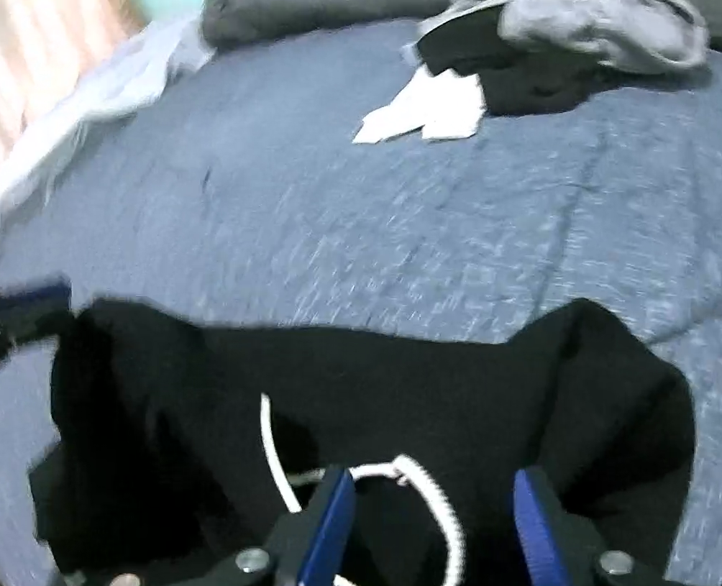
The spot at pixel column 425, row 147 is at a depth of 0.459m.
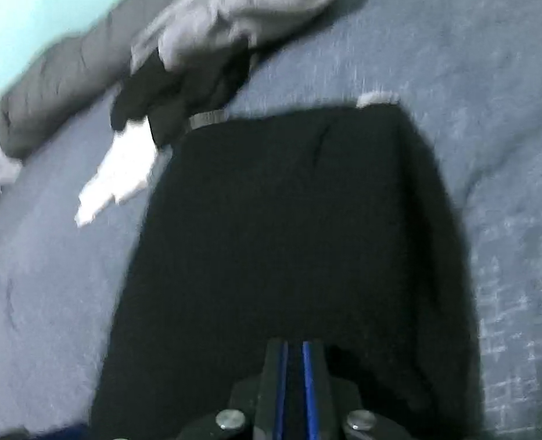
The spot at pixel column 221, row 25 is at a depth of 0.429m.
